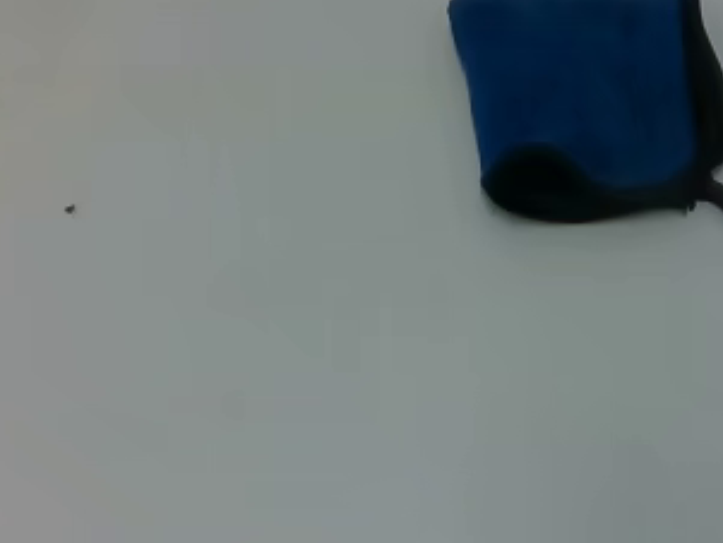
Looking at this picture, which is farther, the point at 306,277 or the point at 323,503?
the point at 306,277

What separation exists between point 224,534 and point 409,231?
147 millimetres

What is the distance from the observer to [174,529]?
52.2cm

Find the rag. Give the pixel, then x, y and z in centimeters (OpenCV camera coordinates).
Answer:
(594,102), at (9.6, -7.0, 60.3)

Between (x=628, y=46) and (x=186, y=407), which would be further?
(x=628, y=46)

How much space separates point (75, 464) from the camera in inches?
21.22

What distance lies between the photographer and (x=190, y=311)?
57.4cm

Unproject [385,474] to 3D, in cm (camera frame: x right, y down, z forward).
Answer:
(0.9, 7.4, 52.9)

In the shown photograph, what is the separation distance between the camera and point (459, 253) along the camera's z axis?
1.911 ft

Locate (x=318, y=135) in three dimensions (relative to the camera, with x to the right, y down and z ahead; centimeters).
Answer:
(-1.8, -5.7, 62.1)

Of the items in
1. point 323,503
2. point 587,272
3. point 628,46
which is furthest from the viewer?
point 628,46

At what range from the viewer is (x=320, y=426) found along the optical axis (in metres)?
0.54

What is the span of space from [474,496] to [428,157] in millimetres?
157

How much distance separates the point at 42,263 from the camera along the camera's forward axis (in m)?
0.59

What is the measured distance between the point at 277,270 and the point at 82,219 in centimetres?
8.3

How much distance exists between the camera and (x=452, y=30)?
0.64 m

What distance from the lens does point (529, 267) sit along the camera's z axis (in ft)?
1.89

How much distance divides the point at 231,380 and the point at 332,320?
0.150ft
